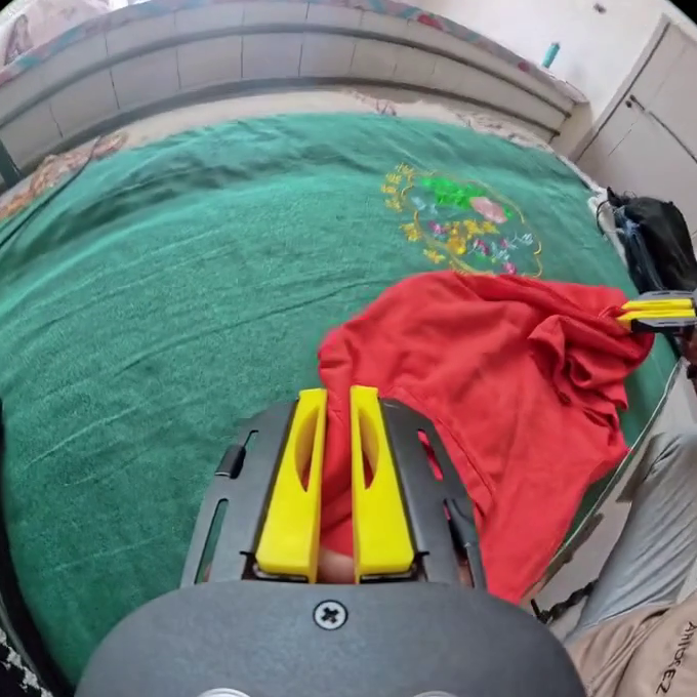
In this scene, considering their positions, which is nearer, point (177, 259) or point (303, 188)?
point (177, 259)

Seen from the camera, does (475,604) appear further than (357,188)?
No

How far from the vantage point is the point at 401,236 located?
14.07 inches

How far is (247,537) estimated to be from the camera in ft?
0.19

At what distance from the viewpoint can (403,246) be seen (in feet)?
1.14

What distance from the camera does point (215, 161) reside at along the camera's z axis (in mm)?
371

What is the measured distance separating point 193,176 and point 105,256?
17.4 cm

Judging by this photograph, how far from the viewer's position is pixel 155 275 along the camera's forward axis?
268mm

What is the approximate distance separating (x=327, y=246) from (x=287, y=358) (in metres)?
0.14

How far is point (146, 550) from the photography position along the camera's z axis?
0.505ft

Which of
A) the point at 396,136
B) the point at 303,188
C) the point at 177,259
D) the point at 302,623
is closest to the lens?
the point at 302,623

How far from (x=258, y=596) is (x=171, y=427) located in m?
0.21

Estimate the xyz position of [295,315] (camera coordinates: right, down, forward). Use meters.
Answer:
(-0.049, -0.032, 0.269)

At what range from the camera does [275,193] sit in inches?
14.13

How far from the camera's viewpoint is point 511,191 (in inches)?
20.15

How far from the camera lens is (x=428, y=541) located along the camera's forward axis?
60 millimetres

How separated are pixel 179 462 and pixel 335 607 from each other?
0.21 meters

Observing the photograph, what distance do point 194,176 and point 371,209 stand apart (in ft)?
0.86

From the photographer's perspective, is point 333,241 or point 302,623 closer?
point 302,623

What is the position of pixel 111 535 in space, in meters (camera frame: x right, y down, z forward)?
(-0.196, 0.144, 0.151)

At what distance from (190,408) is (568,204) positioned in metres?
0.92

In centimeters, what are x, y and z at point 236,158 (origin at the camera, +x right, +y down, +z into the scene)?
(-16.8, -30.1, 38.2)

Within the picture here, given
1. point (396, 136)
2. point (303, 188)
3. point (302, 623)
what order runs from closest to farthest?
point (302, 623), point (303, 188), point (396, 136)
